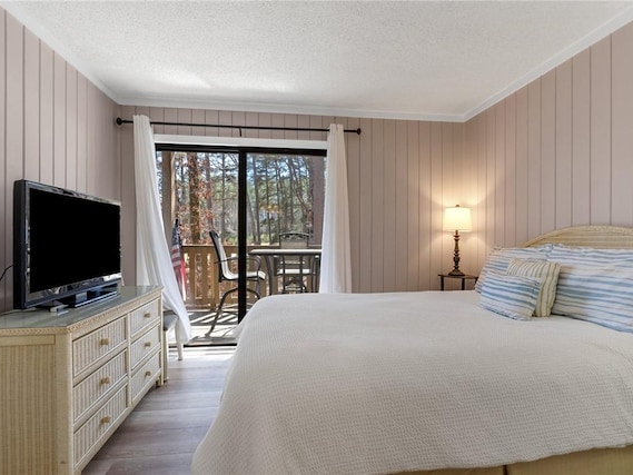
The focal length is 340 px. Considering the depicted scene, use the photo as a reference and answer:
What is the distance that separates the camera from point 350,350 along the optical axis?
50.4 inches

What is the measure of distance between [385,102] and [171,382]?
10.4 ft

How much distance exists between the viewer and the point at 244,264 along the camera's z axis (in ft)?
11.8

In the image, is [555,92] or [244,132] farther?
[244,132]

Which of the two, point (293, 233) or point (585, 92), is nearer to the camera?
point (585, 92)

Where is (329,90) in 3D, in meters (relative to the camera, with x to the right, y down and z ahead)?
(0.12, -1.33, 3.05)

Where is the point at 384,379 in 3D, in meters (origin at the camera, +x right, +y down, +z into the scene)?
(0.23, 0.48, 1.14)

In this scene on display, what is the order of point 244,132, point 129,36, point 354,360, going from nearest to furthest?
point 354,360 < point 129,36 < point 244,132

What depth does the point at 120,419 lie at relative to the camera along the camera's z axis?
6.30 feet

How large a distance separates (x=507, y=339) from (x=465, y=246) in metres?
2.45

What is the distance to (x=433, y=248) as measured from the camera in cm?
371

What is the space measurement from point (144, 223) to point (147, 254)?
0.30 m

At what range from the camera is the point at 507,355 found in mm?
1285

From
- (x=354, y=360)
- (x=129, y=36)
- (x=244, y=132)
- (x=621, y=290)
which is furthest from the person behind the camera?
(x=244, y=132)

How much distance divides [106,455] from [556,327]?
2.39 m

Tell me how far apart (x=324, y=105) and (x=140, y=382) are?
9.42 ft

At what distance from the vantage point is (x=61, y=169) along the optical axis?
237 cm

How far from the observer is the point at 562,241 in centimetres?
239

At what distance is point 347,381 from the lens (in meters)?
1.12

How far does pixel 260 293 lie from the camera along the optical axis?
12.2 feet

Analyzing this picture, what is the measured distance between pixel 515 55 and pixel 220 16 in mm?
2085

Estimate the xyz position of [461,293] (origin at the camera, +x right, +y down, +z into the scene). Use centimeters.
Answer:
(113, 43, 263)

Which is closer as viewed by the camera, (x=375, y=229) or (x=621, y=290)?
(x=621, y=290)
